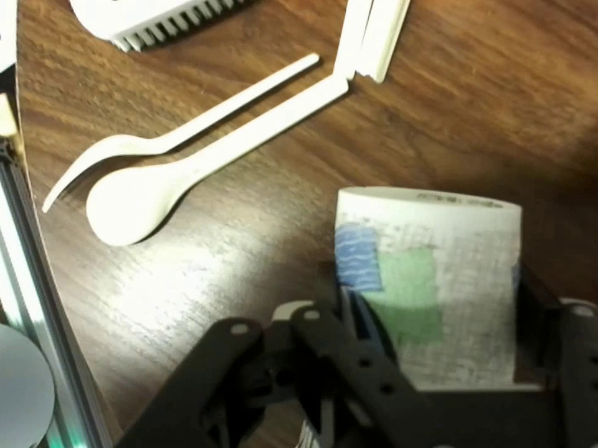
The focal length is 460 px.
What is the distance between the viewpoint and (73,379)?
0.451m

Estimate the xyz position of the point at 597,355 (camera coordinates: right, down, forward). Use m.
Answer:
(0.063, 0.028, 0.091)

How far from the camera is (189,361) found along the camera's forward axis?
10.4cm

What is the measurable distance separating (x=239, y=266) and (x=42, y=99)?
0.133 metres

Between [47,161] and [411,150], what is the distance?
0.609 ft

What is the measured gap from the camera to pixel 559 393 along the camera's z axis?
0.087 meters

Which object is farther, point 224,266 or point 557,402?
point 224,266

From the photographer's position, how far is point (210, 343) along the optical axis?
110mm

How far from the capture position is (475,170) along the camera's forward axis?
0.221 meters

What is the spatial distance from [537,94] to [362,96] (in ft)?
0.284

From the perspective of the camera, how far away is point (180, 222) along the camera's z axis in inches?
9.40

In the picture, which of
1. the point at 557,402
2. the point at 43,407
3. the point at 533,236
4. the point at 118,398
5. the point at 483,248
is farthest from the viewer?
the point at 43,407

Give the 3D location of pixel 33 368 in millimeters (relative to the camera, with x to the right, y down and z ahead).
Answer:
(-236, 129, 430)

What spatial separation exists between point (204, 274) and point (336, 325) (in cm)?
13.4

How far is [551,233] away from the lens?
21.6 centimetres

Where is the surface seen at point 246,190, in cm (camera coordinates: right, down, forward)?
(-2.6, -1.7, 23.5)

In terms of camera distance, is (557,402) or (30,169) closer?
(557,402)

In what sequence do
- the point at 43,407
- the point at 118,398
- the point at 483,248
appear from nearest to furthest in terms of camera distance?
the point at 483,248 < the point at 118,398 < the point at 43,407

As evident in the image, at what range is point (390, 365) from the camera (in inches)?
3.64

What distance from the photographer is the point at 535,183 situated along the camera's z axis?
218 mm

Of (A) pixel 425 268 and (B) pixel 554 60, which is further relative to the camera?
(B) pixel 554 60

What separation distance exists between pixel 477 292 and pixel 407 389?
6.0cm

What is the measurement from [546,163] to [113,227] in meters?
0.217
